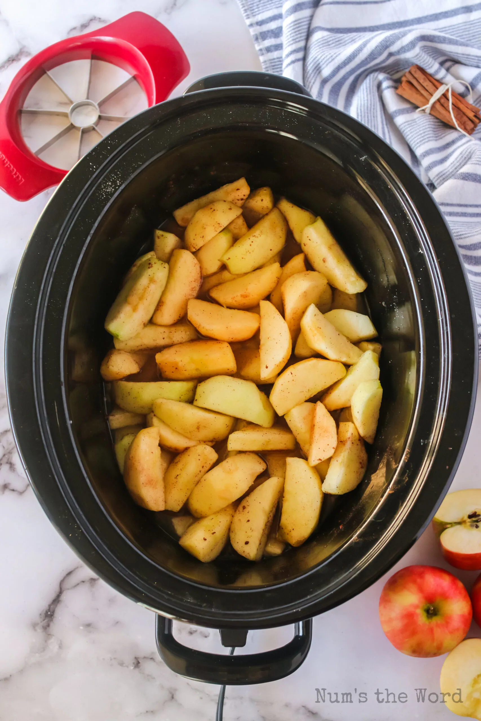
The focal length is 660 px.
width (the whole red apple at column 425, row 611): 0.073 meters
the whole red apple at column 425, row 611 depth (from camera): 0.524 meters
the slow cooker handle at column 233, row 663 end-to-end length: 0.102 meters
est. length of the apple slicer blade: 0.112 meters
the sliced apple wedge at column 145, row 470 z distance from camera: 0.486 meters
